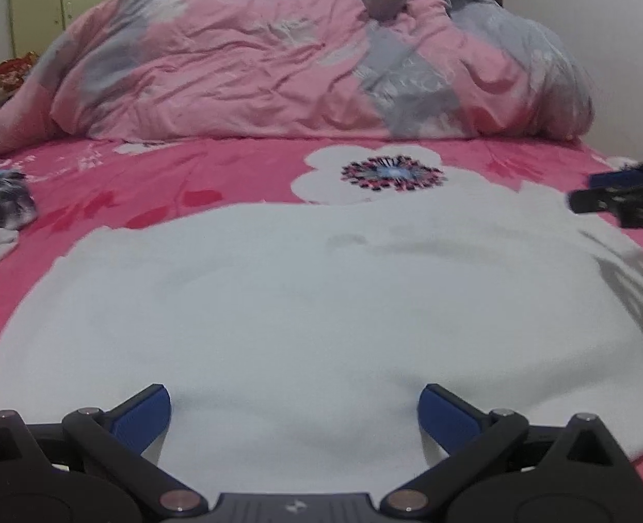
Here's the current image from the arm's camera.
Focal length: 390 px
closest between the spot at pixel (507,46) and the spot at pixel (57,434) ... spot at pixel (57,434)
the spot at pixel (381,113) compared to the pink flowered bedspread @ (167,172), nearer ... pink flowered bedspread @ (167,172)
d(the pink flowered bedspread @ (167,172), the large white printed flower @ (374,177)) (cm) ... 26.8
